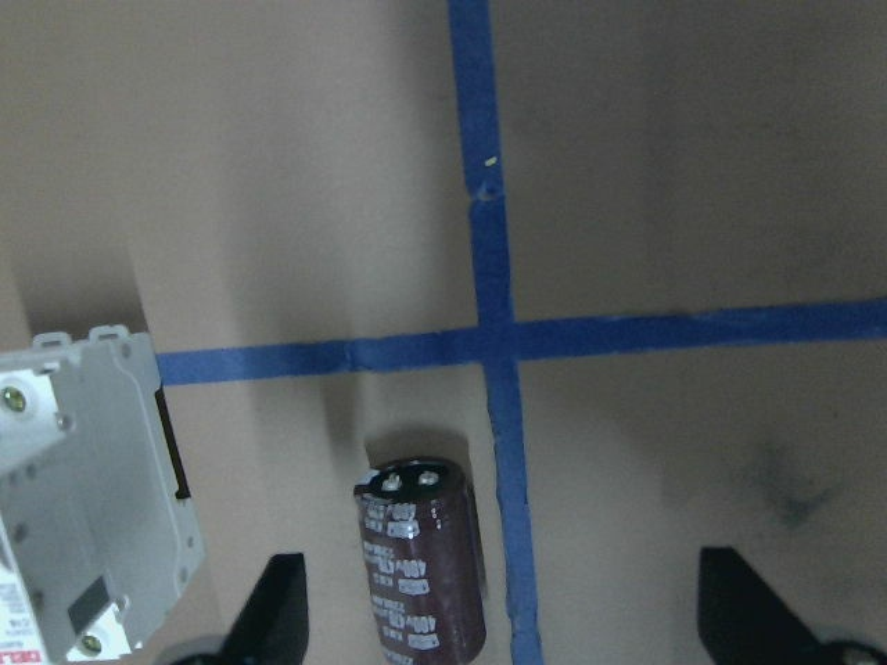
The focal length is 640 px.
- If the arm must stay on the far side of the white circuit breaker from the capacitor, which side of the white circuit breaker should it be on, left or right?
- left
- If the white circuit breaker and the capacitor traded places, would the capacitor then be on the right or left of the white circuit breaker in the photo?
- left
